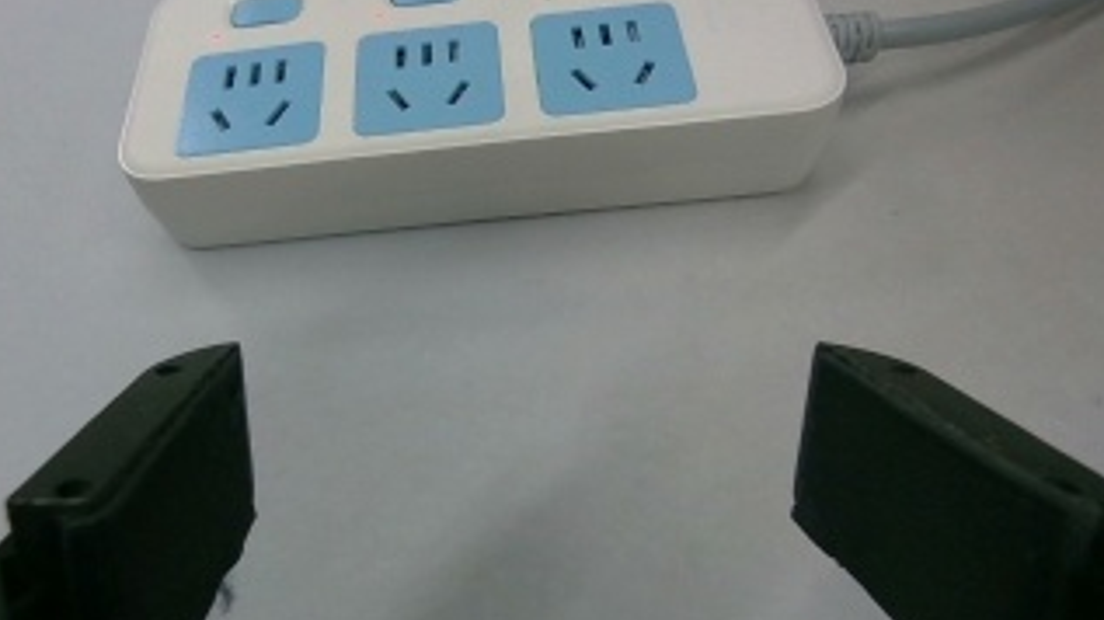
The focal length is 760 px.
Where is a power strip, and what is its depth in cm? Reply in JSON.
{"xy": [597, 71], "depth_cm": 17.0}
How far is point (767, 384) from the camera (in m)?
0.160
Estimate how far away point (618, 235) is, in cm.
18.3
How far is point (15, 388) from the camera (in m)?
0.180
